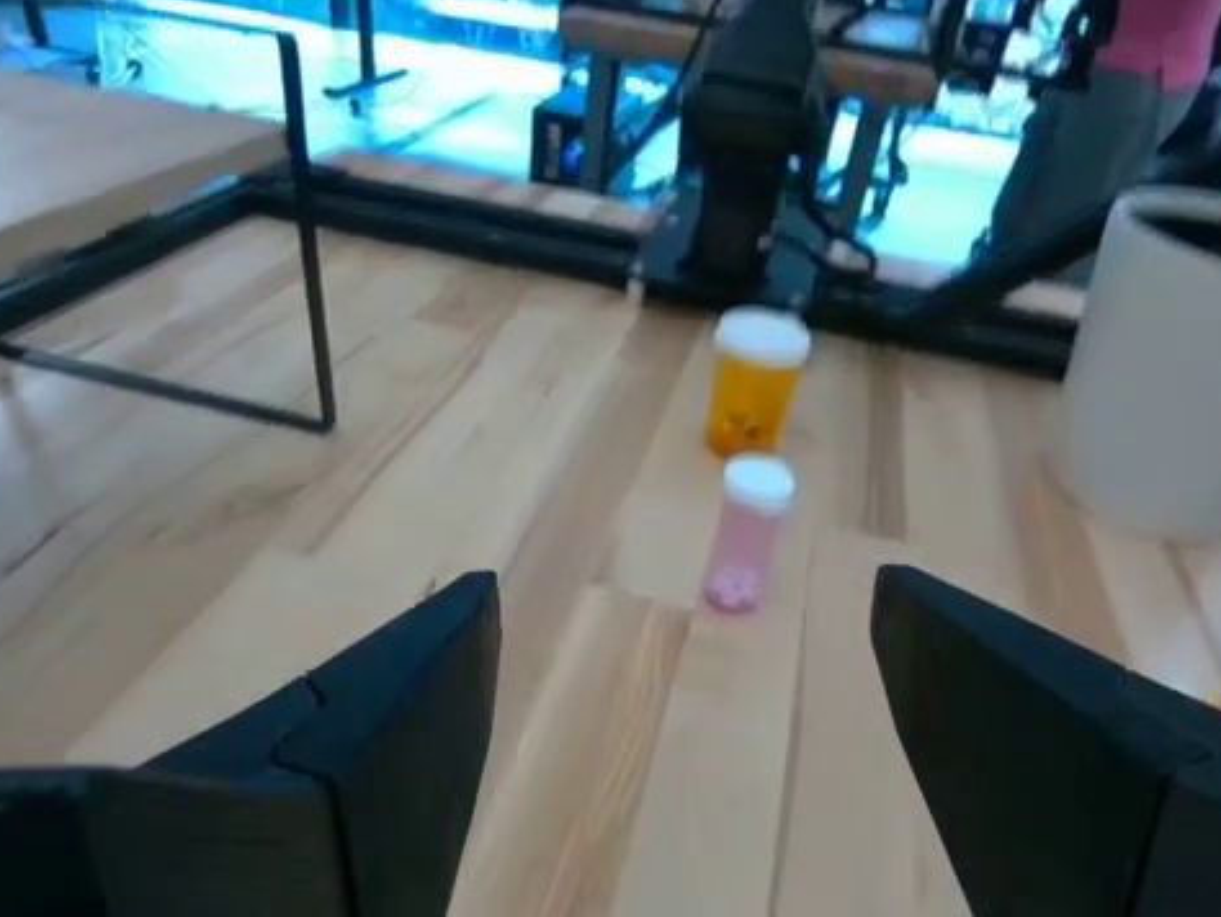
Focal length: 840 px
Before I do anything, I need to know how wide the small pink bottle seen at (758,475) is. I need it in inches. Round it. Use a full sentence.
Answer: The small pink bottle seen at (758,475) is roughly 1 inch across.
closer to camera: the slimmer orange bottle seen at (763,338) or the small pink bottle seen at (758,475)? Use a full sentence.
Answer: In the comparison between the slimmer orange bottle seen at (763,338) and the small pink bottle seen at (758,475), the closer to the camera is the small pink bottle.
